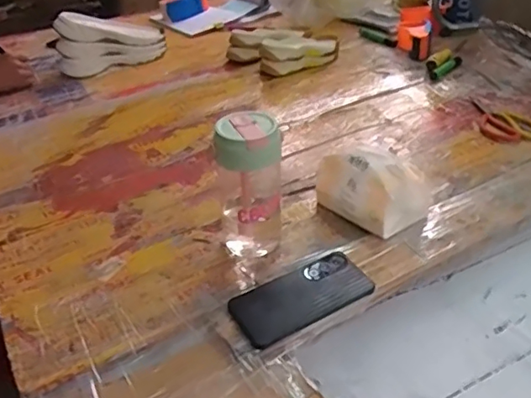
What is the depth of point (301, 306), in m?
0.646
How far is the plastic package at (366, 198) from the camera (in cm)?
78.0
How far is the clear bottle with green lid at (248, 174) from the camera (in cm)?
71.5
